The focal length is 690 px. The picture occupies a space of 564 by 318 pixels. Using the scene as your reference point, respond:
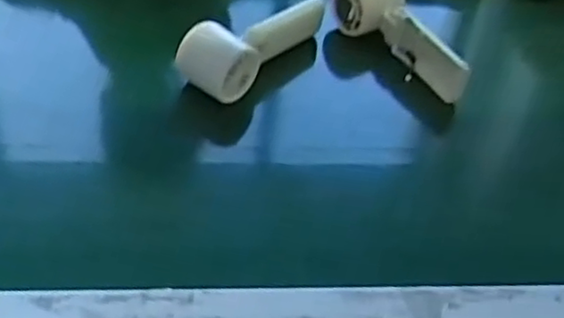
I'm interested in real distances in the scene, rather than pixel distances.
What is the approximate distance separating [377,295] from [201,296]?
0.122 meters

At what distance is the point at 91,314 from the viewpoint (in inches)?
17.60

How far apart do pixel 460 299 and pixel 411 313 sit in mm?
38

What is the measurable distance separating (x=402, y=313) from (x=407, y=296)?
0.014 m

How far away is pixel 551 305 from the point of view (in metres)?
0.496

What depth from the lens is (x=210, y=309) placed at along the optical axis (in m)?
0.462

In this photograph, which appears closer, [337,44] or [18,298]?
[18,298]

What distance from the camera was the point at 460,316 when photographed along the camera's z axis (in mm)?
480

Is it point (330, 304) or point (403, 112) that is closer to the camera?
point (330, 304)

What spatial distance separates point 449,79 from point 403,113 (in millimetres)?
96

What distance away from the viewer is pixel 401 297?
486mm

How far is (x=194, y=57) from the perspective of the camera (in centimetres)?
60.2

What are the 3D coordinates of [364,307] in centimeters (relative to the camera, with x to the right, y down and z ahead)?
(5.6, 10.2, 47.7)

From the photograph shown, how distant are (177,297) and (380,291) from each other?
5.55 inches

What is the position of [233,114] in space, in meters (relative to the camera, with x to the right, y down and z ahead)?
(-0.046, -0.042, 0.655)

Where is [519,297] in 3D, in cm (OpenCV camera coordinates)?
(16.8, 9.7, 49.8)

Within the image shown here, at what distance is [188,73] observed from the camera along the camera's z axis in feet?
1.993

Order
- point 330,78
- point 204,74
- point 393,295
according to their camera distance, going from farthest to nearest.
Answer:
point 330,78 → point 204,74 → point 393,295

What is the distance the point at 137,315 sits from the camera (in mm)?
450

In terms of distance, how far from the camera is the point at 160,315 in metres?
0.452

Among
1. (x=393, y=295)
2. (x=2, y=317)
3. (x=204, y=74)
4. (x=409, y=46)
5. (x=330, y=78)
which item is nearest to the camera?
(x=2, y=317)

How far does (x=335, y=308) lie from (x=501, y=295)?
121 mm
